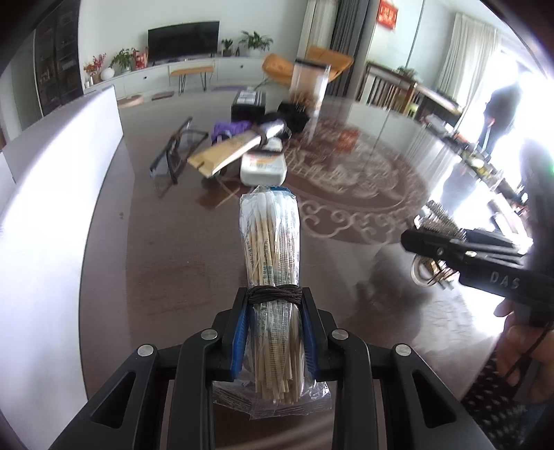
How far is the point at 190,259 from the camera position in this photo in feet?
0.531

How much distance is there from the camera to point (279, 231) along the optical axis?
119mm

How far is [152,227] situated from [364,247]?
0.202 meters

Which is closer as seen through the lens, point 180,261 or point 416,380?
point 416,380

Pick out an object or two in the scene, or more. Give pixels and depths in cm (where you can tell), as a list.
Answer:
- tan tube [225, 156]: 20.2 cm
- dark round table [166, 242]: 16.8 cm
- clear jar [308, 87]
- white box [263, 170]: 21.4 cm

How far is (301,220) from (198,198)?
103 millimetres

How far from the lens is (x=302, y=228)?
19.6 cm

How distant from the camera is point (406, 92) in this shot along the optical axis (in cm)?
148.5

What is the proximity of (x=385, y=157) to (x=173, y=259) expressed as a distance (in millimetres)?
371

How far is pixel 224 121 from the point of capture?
1.057 feet

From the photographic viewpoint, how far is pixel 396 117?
22.64 inches

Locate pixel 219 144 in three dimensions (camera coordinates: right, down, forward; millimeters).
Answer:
(-57, -104, 209)

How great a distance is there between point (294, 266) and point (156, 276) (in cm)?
10.9

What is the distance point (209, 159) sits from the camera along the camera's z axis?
0.645 ft

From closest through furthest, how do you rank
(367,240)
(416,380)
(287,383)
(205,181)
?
1. (416,380)
2. (287,383)
3. (367,240)
4. (205,181)

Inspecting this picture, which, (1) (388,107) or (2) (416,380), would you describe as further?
(1) (388,107)

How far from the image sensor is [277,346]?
0.092m

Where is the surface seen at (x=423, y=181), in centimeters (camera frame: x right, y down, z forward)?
(27.5, -10.7, 30.5)
